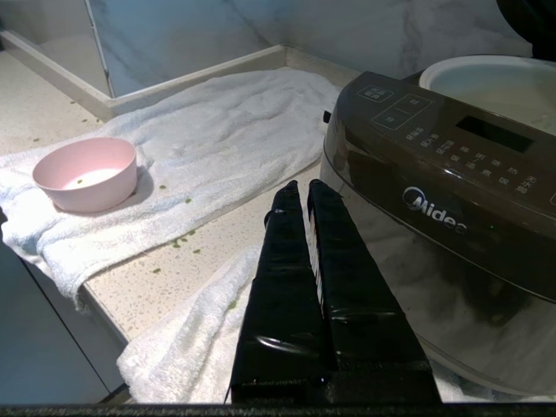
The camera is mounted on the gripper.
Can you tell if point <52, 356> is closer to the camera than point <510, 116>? No.
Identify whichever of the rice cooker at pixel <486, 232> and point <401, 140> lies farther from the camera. Point <401, 140>.
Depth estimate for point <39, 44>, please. 70.6 cm.
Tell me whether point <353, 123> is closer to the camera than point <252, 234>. Yes.
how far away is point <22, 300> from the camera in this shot 66.0 cm.
